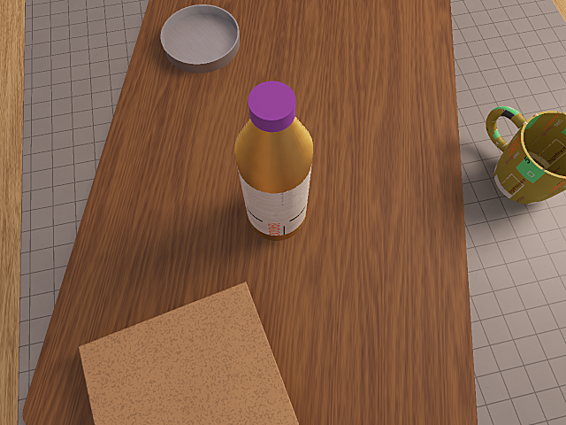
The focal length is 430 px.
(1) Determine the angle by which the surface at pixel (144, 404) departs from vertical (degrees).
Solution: ~90 degrees.
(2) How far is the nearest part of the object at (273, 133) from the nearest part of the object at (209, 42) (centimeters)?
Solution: ~16.8 cm.
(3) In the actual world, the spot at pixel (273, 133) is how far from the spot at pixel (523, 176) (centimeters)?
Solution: ~26.3 cm.
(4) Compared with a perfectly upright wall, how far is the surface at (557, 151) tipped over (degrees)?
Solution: ~7 degrees.
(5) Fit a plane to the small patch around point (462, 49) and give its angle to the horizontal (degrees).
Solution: ~0 degrees.
